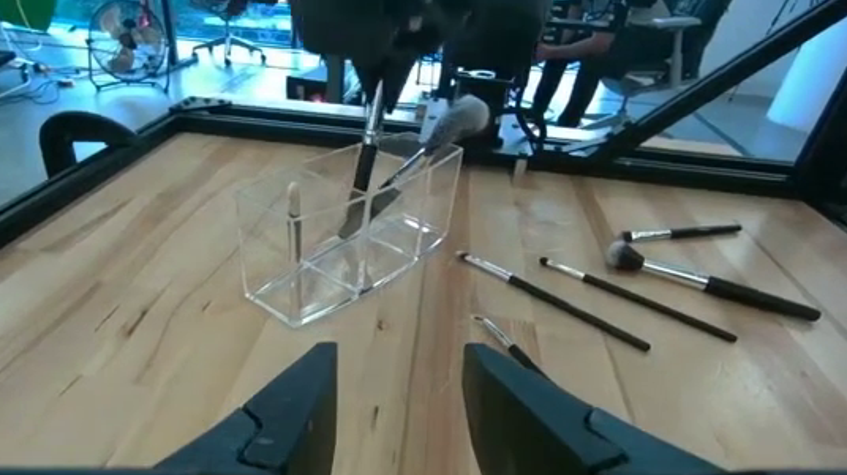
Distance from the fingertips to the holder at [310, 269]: 11.2 inches.
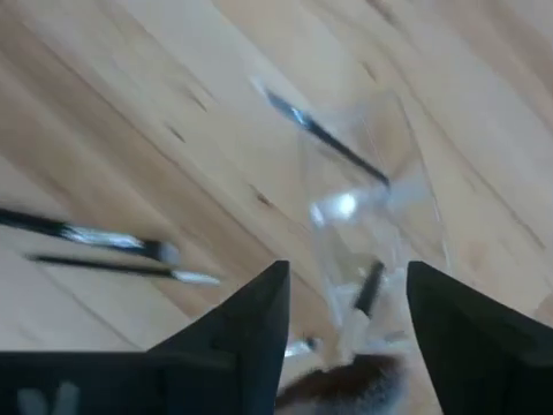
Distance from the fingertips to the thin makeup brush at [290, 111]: 7.1 inches.
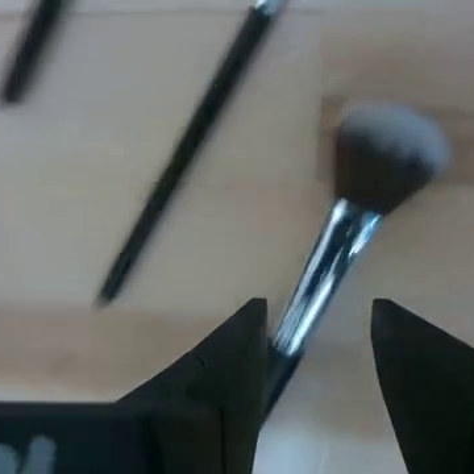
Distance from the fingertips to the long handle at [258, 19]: 3.2 inches.
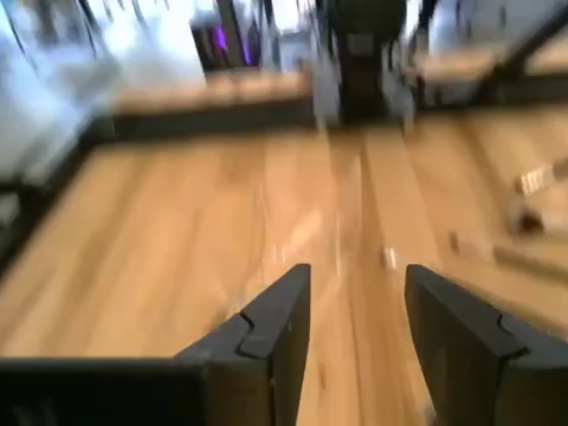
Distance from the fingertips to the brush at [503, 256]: 10.0 inches.
